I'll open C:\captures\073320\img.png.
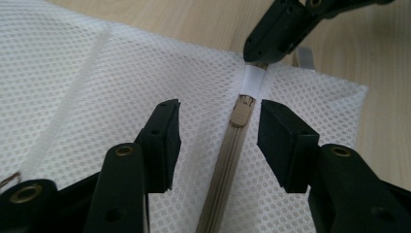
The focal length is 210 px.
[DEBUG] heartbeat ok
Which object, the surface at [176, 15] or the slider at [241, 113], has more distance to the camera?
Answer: the surface at [176, 15]
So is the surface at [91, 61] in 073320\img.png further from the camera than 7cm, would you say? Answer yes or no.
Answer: yes
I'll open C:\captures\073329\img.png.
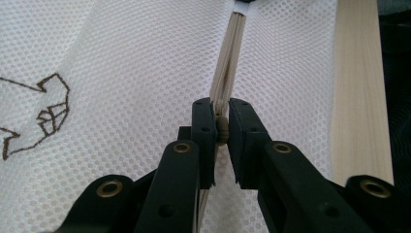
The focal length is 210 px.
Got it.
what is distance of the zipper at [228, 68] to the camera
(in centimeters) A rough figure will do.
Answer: 15cm
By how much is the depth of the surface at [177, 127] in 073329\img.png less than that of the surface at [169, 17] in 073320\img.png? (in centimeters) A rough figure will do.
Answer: 4cm
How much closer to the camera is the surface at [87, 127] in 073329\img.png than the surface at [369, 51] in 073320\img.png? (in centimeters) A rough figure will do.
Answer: 4cm
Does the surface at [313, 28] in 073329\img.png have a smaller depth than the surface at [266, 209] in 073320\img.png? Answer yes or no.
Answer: no
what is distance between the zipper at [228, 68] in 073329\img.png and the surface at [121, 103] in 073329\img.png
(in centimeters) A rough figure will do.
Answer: 8cm
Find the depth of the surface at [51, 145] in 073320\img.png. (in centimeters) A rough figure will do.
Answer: 13cm
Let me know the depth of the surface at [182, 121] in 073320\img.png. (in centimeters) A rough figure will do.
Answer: 14cm
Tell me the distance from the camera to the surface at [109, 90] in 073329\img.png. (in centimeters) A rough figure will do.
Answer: 14cm
